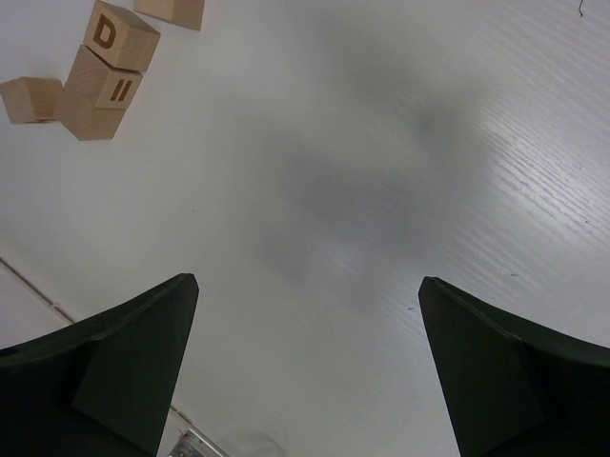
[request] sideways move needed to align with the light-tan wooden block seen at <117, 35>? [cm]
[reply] left 12.0
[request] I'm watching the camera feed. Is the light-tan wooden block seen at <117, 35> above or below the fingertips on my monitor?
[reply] above
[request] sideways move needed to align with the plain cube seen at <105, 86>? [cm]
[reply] left 13.6
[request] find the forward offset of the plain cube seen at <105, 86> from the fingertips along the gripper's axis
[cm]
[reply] 16.0
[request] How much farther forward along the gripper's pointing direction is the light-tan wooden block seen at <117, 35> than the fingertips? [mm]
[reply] 171
